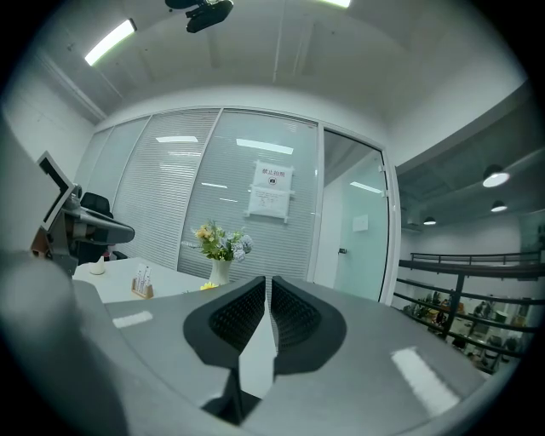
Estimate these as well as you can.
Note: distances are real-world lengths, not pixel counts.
Between point (378, 209) and point (363, 130), the distance is 1.00 meters.
Point (335, 202) is at a depth of 2.01 meters.
The estimated distance from point (313, 260) to point (351, 274) is 1.08 meters.
